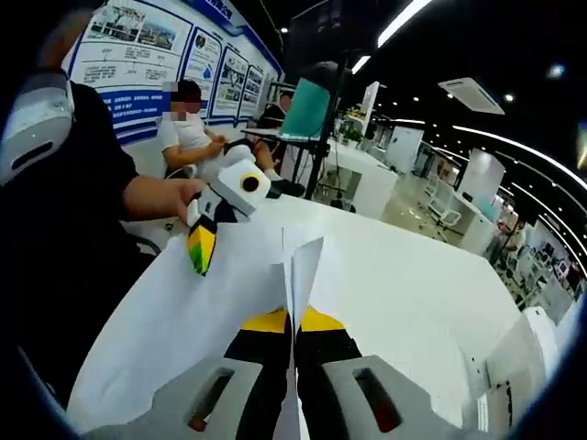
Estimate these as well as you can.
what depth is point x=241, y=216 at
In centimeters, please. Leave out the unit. 27.5
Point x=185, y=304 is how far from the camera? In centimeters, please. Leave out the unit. 20.8
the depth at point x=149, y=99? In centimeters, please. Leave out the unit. 101.7
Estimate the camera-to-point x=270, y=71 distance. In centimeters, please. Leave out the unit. 355.6
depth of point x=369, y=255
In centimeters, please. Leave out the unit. 40.3
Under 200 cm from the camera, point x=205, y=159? Yes
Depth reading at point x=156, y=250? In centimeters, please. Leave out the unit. 40.3
